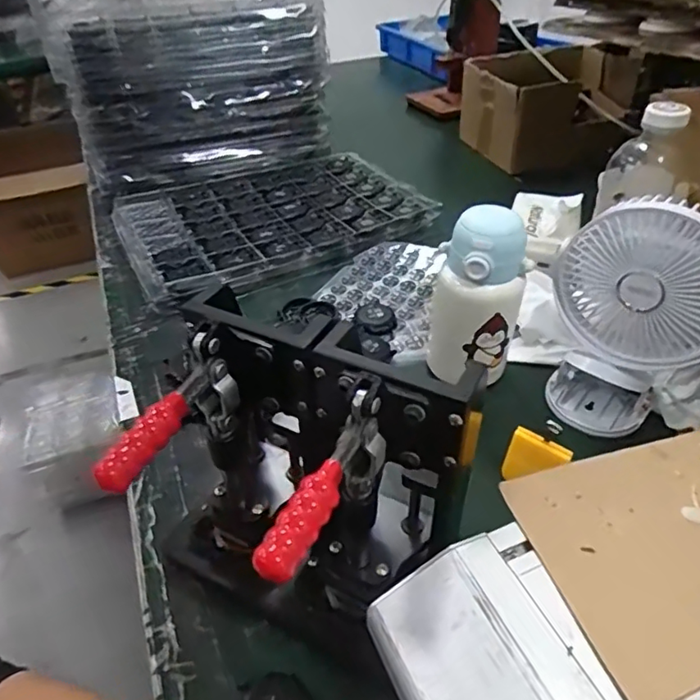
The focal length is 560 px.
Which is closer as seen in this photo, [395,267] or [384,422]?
[384,422]

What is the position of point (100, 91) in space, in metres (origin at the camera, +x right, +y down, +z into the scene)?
(-0.412, -0.427, 0.908)

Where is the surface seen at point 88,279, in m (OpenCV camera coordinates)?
(-1.048, -0.281, 2.210)

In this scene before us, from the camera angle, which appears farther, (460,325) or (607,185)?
(607,185)

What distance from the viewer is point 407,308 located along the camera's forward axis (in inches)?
27.25

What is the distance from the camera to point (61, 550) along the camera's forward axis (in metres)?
1.361

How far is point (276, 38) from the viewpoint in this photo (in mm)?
959

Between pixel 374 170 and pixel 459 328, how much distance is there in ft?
1.713

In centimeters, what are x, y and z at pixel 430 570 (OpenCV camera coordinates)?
(4.2, 11.6, 29.2)

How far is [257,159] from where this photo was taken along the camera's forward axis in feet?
3.445

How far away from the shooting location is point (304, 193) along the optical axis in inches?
36.46

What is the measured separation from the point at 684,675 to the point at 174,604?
0.333m

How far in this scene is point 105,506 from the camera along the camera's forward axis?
136.7 cm

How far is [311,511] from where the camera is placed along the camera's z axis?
259mm

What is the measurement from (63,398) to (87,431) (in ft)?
0.488

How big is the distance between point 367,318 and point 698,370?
1.170 feet

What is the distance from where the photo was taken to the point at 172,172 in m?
1.007

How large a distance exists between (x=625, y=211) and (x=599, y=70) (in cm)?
79.9

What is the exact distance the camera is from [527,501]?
1.023 feet

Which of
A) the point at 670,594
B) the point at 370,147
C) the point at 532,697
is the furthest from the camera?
the point at 370,147

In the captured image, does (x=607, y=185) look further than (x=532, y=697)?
Yes

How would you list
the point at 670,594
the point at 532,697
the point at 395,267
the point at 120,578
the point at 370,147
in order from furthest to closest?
the point at 120,578
the point at 370,147
the point at 395,267
the point at 670,594
the point at 532,697

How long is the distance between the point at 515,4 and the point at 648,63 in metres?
0.781
